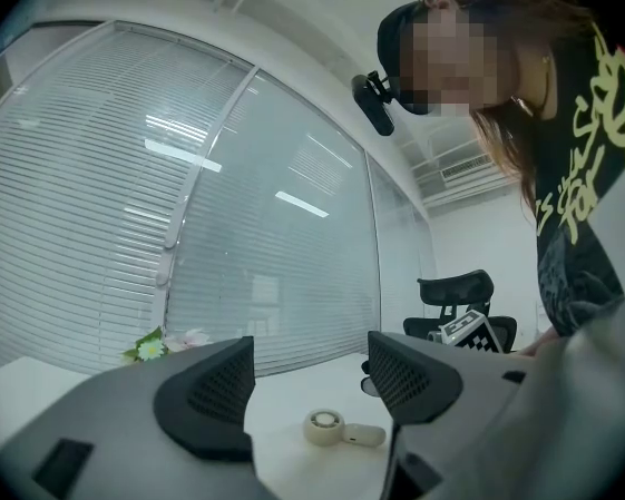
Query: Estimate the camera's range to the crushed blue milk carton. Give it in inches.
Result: Not in view.
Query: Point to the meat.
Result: Not in the image.
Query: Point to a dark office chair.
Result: (457,295)
